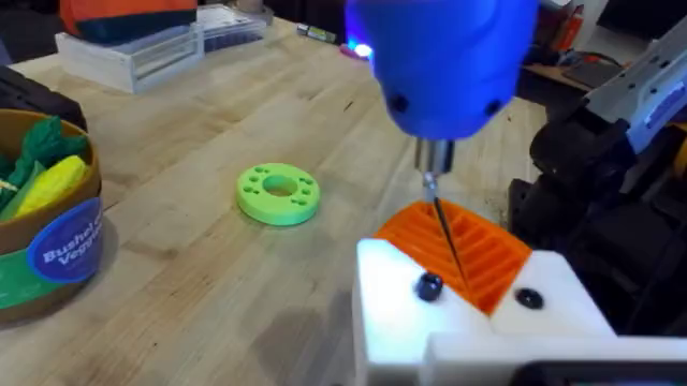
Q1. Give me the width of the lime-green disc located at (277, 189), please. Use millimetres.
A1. About 85 mm

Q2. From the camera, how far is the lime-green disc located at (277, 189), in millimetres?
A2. About 435 mm

